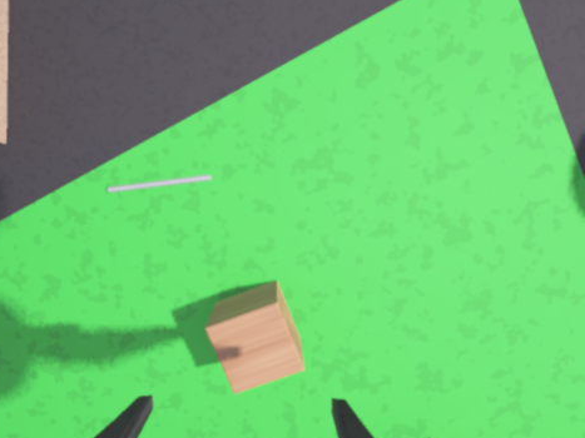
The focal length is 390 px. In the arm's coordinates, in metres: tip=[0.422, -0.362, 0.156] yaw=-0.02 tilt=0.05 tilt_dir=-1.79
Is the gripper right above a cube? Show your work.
Cube: pixel (254, 338)
Going straight down, the gripper lands at: (251, 333)
Gap right in the image ≈ 0.002 m
Gap up in the image ≈ -0.002 m
Image right, in the arm's axes = (cos(yaw), sin(yaw)) = (cos(-0.02), sin(-0.02)) = (1.000, -0.020)
Image up, in the arm's axes = (-sin(yaw), cos(yaw)) = (0.020, 1.000)
Move = gap right × image right + gap up × image up = 0.002 × (1.000, -0.020) + (-0.002) × (0.020, 1.000) = (0.002, -0.002) m
Goal = tip + move = (0.422, -0.362) + (0.002, -0.002) = (0.424, -0.364) m
Distance to move = √(0.002² + (-0.002)²) = 0.003 m
Lined up (within 0.02 m)? 0.003 < 0.02, so yes
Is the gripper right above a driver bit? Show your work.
Driver bit: pixel (159, 183)
Going straight down, the gripper lands at: (251, 333)
Gap right in the image ≈ -0.053 m
Gap up in the image ≈ 0.073 m
Image right, in the arm's axes = (cos(yaw), sin(yaw)) = (cos(-0.02), sin(-0.02)) = (1.000, -0.020)
Image up, in the arm's axes = (-sin(yaw), cos(yaw)) = (0.020, 1.000)
Move = gap right × image right + gap up × image up = -0.053 × (1.000, -0.020) + 0.073 × (0.020, 1.000) = (-0.052, 0.074) m
Goal = tip + move = (0.422, -0.362) + (-0.052, 0.074) = (0.370, -0.288) m
Distance to move = √((-0.052)² + 0.074²) = 0.090 m
Lined up (within 0.02 m)? 0.090 ≥ 0.02, so no
